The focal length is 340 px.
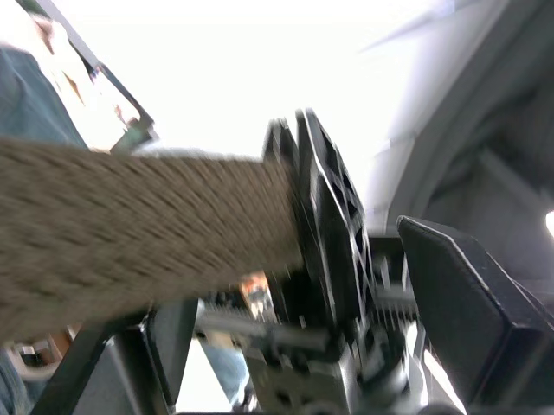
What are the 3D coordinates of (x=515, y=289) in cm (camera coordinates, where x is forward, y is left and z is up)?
(6.3, -4.5, -1.6)

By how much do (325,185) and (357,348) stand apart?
2.11 inches

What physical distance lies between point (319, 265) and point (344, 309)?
1.7cm

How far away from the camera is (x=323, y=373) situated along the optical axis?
0.101 metres

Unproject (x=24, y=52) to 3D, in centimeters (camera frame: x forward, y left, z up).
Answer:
(45.0, 33.0, 19.9)

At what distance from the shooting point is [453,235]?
0.077 meters

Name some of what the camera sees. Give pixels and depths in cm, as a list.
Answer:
- held belt [139,225]: 6.1 cm

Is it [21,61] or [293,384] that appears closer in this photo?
[293,384]

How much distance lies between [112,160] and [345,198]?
0.061 m

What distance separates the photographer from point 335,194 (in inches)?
3.66

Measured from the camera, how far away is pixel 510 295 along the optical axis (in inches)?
2.42

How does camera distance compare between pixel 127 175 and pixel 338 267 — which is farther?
pixel 338 267

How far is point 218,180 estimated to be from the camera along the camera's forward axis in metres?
0.071

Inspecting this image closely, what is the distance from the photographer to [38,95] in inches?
16.86

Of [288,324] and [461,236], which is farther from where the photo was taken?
[288,324]

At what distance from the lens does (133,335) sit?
0.060 meters

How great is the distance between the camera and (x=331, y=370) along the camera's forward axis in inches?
3.92

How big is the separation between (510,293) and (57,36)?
2.478 ft
